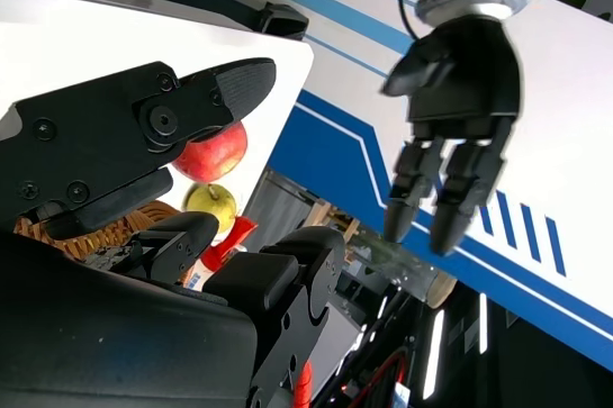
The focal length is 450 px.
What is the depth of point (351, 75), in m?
1.024
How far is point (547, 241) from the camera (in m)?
0.877
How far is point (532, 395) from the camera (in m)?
2.732
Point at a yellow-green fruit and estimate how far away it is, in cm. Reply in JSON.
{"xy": [214, 199], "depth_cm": 54.9}
